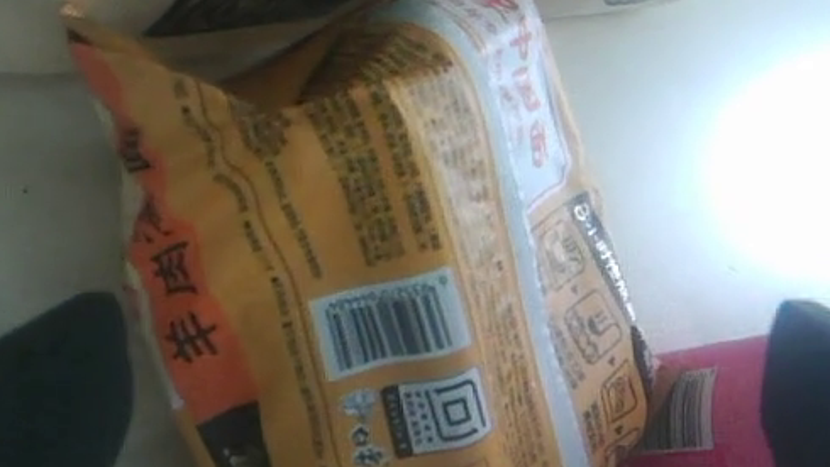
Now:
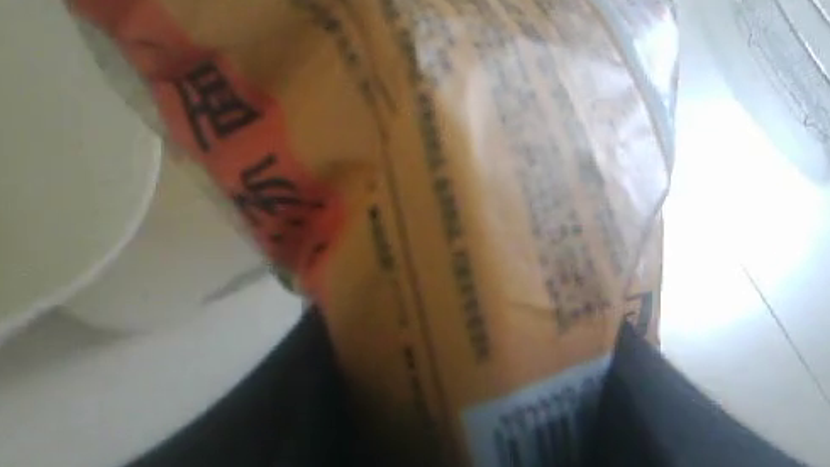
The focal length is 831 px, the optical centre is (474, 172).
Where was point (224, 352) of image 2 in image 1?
[594, 64]
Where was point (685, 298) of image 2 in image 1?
out of view
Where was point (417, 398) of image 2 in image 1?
on the gripper
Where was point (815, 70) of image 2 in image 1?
out of view
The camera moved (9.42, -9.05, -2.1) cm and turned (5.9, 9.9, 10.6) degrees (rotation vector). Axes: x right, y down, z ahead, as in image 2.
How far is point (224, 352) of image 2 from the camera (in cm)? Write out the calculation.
In image 1: (594, 64)
Lens distortion: small
Corrected for the turn = (594, 64) rotated by (-5.9, -9.9, -10.6) degrees = (436, 144)
Parallax in x = 436 - 224 = 212 px
Pixels from centre = 436 - 474 = -38 px
Depth = (focal length * move right - pixels from centre * move ahead) / parallax = (831 * 9.42 - (-38) * (-2.1)) / 212 = (7828.02 - 79.8) / 212 = 7748.22 / 212 = 36.5 cm
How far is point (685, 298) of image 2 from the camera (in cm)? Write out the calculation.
In image 1: out of view, so can't triangulate
Depth by eye ~ 65.2 cm
